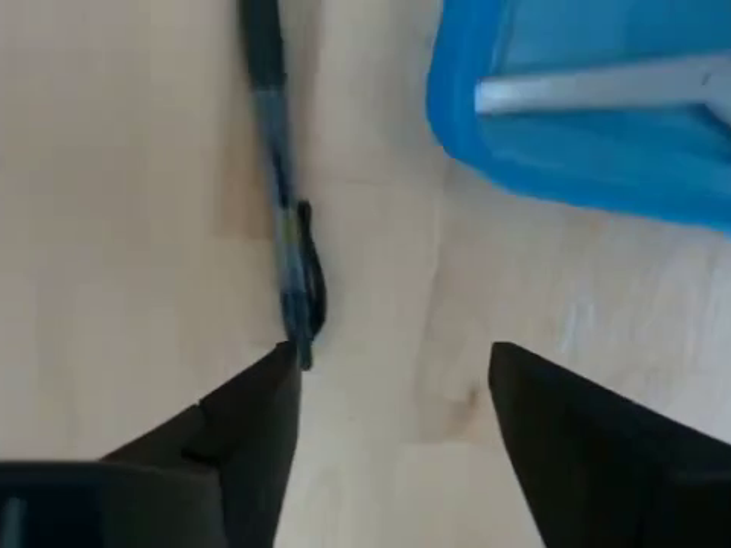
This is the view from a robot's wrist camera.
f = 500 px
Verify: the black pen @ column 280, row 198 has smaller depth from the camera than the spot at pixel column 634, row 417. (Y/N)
N.

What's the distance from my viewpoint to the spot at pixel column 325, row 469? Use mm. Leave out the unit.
190

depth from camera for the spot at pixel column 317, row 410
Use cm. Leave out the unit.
17.9

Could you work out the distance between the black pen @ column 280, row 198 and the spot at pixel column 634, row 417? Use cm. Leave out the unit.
10.7

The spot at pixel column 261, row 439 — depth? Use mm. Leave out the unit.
74

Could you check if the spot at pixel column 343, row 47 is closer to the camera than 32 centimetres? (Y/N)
Y.

